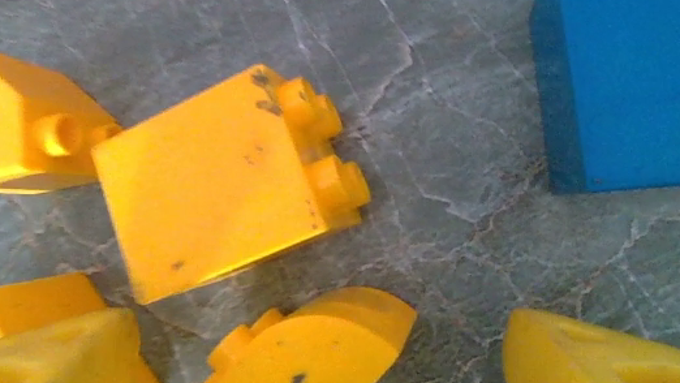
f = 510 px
[request] Seen from the camera, is the motion right or left when the hand shifts sideways from where the curved yellow brick at (289, 369) is to where the blue block at (635, 76) is?
[reply] Right.
[request] Were the square yellow brick at (218, 186) swapped with the blue block at (635, 76), would the square yellow brick at (218, 186) move toward the left side of the frame?
[reply] No.
